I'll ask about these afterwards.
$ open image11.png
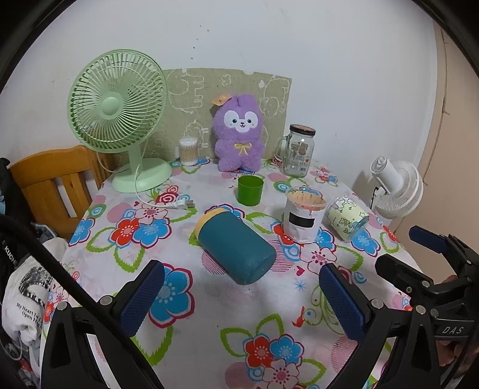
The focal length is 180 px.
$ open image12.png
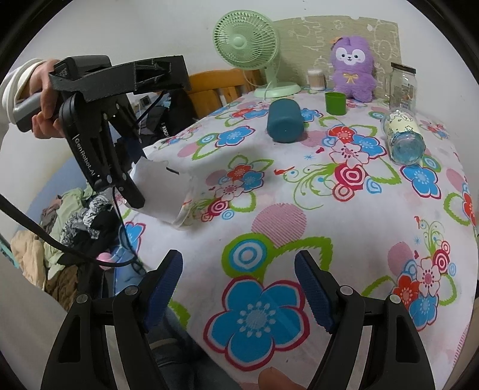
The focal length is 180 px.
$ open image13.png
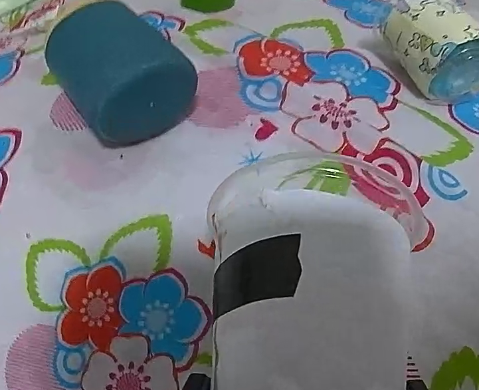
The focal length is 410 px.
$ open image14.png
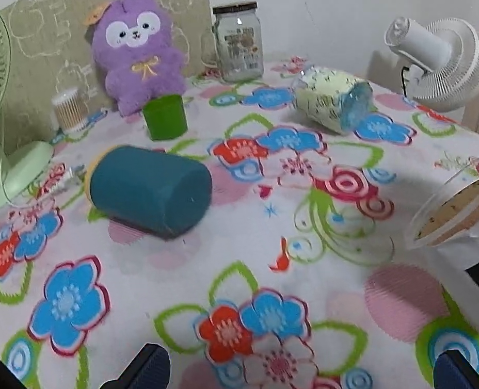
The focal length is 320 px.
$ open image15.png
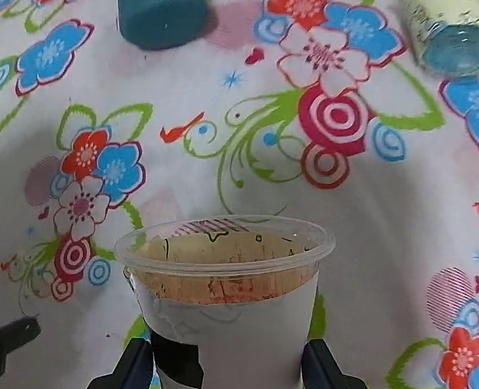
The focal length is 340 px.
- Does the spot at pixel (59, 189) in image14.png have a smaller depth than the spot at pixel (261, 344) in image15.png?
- no
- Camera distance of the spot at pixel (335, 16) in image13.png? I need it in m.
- 0.345 metres
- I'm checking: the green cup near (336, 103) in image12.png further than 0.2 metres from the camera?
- yes
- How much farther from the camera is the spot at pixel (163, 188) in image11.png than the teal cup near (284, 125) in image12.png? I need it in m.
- 0.128 metres
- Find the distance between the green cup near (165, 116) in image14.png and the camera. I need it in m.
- 0.369 metres
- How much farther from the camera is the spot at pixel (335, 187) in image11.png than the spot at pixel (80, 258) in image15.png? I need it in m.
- 0.297 metres
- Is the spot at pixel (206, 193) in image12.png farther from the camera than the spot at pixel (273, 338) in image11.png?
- yes
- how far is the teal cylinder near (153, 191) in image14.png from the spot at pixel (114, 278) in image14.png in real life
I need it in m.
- 0.074 metres
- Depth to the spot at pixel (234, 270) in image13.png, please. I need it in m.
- 0.106 metres
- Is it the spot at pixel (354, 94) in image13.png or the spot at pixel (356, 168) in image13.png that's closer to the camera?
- the spot at pixel (356, 168) in image13.png
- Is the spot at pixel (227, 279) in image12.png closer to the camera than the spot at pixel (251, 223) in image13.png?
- no
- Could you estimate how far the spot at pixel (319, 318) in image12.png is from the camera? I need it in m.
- 0.070 metres
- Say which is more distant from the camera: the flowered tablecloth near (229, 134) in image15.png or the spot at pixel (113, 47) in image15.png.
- the spot at pixel (113, 47) in image15.png
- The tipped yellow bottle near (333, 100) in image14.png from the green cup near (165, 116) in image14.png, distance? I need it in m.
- 0.192 metres
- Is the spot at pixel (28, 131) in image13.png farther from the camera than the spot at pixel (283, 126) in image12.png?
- no
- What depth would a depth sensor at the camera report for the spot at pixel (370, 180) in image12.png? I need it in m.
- 0.194 metres
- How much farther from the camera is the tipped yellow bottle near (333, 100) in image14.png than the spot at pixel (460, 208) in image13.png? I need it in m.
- 0.104 metres
